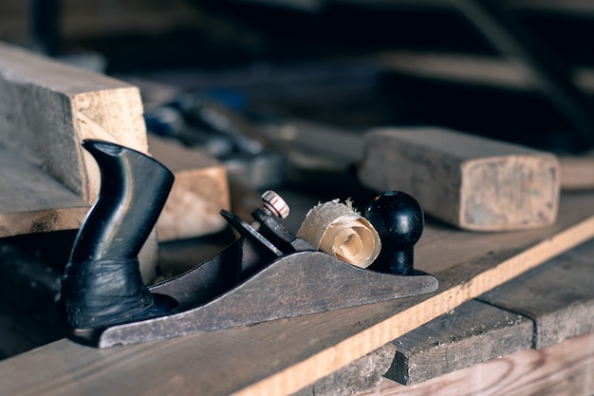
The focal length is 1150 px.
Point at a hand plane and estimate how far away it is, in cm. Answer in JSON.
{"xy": [228, 273], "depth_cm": 73.0}
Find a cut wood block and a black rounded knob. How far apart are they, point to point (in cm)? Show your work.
Cut wood block: at (465, 178), depth ≈ 85.9 cm
Black rounded knob: at (396, 230), depth ≈ 74.1 cm
Offset across the image ≈ 7.1 cm
Depth offset = 85.9 - 74.1 = 11.8 cm
Straight-line distance = sqrt(offset across the image^2 + depth offset^2) = sqrt(7.1^2 + 11.8^2) = 13.8 cm
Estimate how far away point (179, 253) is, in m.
0.882
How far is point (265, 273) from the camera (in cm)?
68.9
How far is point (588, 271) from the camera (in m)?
0.886
